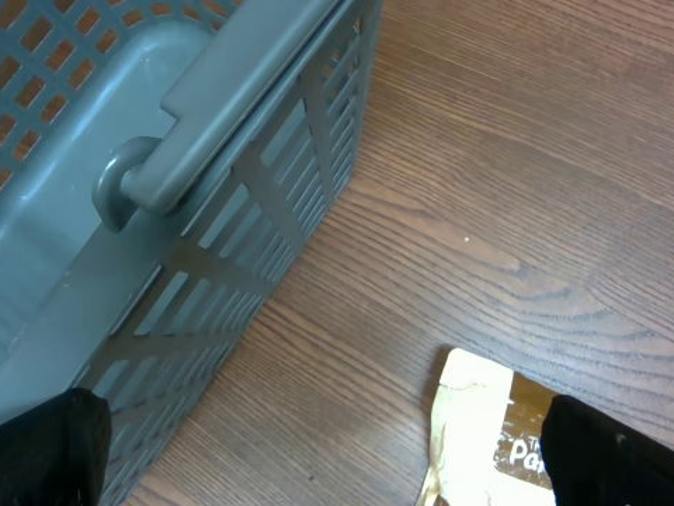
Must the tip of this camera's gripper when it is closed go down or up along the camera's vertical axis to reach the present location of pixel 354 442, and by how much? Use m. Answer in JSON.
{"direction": "down", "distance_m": 0.106}

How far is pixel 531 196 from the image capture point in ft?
1.19

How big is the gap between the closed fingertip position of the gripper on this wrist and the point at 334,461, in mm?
269

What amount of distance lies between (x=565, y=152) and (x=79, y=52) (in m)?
0.39

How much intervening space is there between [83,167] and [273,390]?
245mm

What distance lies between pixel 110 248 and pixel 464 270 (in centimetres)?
28.5

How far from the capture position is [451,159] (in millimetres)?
374

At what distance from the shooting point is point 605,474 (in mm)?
77

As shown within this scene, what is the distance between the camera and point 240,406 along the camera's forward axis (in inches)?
13.75

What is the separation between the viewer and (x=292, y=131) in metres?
0.17

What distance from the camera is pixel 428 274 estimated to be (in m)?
0.36

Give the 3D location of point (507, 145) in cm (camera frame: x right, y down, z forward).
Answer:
(13.7, -8.7, 37.2)

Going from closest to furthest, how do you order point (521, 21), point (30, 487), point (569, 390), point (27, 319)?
point (30, 487) < point (569, 390) < point (27, 319) < point (521, 21)

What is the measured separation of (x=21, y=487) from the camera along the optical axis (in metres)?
0.07

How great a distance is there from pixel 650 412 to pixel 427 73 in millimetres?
307

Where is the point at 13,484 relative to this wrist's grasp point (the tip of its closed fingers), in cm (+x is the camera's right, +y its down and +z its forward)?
(-4.6, 0.2, -2.7)

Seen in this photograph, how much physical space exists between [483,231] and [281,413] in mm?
210

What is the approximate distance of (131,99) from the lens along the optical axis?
38.4cm

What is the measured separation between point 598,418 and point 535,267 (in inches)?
11.38

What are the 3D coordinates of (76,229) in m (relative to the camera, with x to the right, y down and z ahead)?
(-0.216, -0.019, 0.369)

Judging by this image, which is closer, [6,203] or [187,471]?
[187,471]

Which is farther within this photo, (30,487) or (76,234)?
(76,234)

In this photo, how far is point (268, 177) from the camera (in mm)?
177

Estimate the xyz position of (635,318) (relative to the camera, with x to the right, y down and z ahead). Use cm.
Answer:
(21.7, 4.8, 33.7)

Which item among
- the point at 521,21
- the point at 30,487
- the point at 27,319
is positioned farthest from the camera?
the point at 521,21

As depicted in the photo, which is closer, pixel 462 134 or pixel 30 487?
pixel 30 487

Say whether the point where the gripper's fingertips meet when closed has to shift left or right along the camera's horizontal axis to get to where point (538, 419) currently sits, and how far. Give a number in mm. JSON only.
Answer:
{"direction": "right", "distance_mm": 139}
